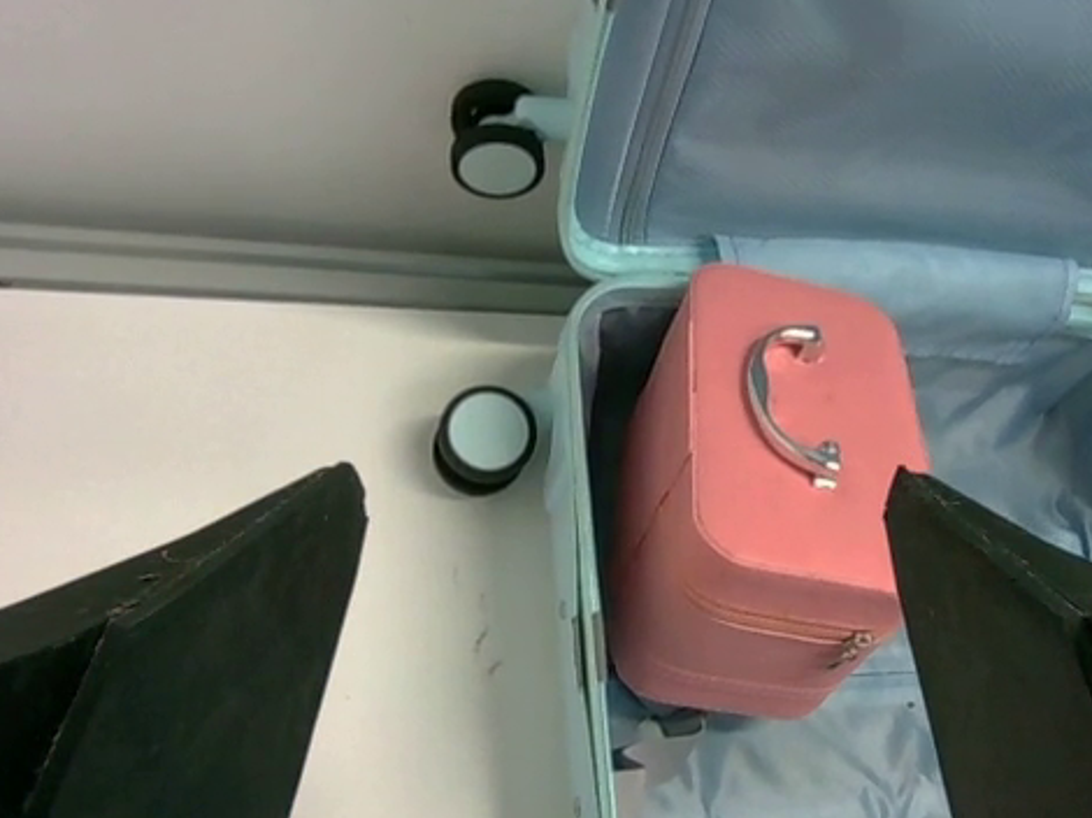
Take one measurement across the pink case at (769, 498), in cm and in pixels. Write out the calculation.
Real span ≈ 22.7 cm
Endpoints: (735, 714), (803, 283)
Span in the image = √((803 − 735)² + (714 − 283)²) = 436 px
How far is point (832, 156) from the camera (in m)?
0.49
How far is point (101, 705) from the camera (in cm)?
8.1
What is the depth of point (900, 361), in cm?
48.7
